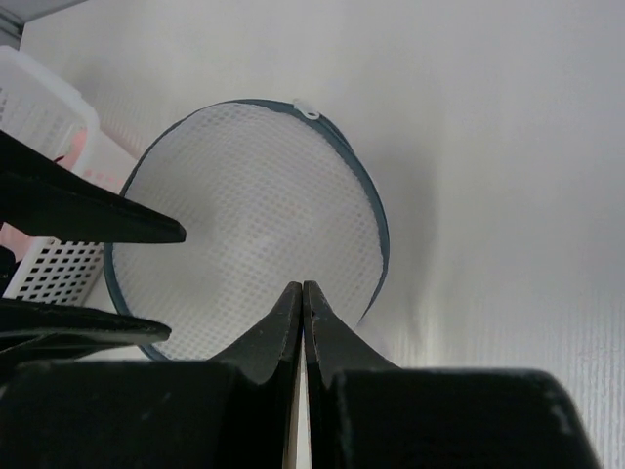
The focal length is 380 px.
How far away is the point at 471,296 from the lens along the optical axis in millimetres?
269

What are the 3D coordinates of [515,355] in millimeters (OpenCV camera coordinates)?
(134, 78, 251)

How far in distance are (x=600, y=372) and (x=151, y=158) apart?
28.9 cm

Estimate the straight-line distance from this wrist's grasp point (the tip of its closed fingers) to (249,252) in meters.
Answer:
0.05

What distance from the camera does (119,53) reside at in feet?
1.69

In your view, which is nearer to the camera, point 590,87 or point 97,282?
point 590,87

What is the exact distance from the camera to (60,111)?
493mm

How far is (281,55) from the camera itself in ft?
1.27

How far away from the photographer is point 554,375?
24.0 cm

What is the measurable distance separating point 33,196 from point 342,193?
135mm

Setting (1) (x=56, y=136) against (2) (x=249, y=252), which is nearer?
(2) (x=249, y=252)

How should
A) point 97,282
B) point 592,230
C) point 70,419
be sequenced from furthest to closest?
point 97,282
point 592,230
point 70,419

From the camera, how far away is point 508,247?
0.869ft

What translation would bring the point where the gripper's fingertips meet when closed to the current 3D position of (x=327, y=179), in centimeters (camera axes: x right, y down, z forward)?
(1.2, -5.0, 5.0)

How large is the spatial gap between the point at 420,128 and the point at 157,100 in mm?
324

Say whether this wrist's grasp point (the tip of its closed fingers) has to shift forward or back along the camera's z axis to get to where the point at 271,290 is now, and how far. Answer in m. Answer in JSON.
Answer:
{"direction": "forward", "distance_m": 0.037}

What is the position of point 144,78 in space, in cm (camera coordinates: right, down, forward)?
(-21.3, -20.2, 48.1)

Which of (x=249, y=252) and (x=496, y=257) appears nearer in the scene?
(x=249, y=252)

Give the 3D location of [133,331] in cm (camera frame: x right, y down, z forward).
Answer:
(-6.8, 3.5, 14.3)

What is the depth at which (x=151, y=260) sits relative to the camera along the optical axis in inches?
7.92

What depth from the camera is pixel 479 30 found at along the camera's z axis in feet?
0.99

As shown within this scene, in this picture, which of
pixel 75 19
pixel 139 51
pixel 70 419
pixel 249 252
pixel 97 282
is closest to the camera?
pixel 70 419

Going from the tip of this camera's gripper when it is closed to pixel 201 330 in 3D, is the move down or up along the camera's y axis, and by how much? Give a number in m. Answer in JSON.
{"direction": "down", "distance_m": 0.026}

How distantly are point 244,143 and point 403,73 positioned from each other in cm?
19.4

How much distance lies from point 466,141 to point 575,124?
7.1cm

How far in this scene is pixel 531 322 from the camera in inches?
9.84

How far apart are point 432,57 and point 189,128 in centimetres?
22.2
